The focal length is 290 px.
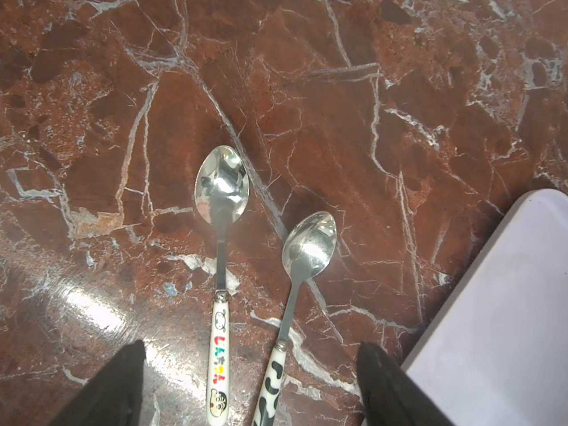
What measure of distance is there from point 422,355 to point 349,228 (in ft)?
0.372

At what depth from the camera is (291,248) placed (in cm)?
20.8

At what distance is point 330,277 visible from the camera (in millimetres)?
235

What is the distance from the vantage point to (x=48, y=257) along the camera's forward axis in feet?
0.580

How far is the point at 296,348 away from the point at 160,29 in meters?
0.237

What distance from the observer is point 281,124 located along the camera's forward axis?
0.215m

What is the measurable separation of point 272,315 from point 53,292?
150mm

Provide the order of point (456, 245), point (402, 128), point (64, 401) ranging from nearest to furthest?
point (64, 401) < point (402, 128) < point (456, 245)

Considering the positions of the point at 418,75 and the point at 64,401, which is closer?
the point at 64,401

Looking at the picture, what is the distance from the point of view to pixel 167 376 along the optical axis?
0.675 feet

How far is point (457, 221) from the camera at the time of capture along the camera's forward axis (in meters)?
0.264

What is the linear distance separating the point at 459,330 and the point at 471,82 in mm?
192

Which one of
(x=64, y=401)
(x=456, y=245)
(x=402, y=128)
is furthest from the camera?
(x=456, y=245)

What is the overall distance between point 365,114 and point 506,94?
132mm

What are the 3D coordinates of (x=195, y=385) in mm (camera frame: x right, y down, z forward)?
(-65, 114, 212)

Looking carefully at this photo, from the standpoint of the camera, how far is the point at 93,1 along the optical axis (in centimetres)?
17.1

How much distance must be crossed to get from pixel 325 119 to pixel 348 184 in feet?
0.164

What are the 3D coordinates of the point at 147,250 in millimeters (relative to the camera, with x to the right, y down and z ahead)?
(-94, 24, 195)

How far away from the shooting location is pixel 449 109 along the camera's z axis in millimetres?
254

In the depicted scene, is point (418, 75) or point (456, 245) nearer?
point (418, 75)

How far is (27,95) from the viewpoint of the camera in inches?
6.50

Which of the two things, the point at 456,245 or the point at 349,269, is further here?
the point at 456,245

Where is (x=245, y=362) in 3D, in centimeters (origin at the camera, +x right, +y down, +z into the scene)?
(-2.9, 10.2, 22.1)
